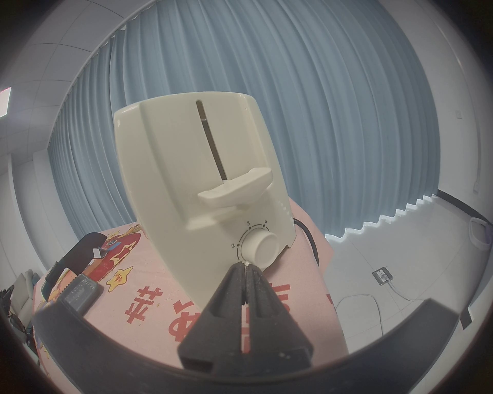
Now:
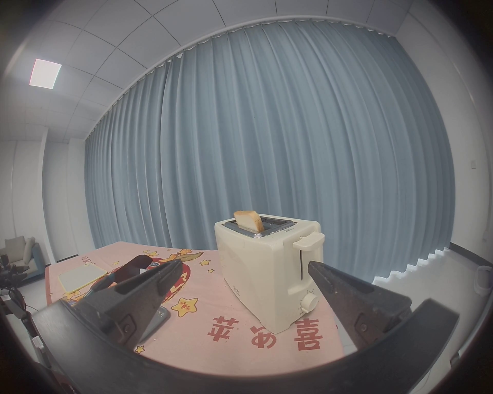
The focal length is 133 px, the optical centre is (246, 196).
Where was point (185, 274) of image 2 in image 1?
[133, 243]
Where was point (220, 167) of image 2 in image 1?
hidden
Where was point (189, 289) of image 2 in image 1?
[130, 257]
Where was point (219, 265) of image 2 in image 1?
hidden
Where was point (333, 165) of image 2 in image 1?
[303, 103]
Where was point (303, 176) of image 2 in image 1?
[271, 118]
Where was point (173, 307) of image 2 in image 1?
[109, 281]
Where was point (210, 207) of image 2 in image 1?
hidden
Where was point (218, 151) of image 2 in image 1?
hidden
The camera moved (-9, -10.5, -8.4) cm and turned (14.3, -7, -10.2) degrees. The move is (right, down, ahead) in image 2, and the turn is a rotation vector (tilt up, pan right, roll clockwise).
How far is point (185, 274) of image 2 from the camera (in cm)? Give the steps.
Match in image 1: (133, 243)
Lens distortion: too large to triangulate
Depth by eye ≈ 35.7 cm
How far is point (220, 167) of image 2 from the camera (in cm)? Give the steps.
Match in image 1: hidden, so can't triangulate
Depth by eye ≈ 100.1 cm
